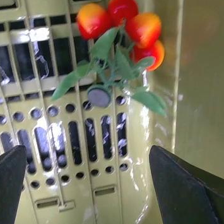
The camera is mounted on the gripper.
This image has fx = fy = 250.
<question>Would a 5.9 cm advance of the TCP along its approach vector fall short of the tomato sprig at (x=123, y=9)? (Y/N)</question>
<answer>Y</answer>
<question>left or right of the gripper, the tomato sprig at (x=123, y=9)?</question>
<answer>right</answer>
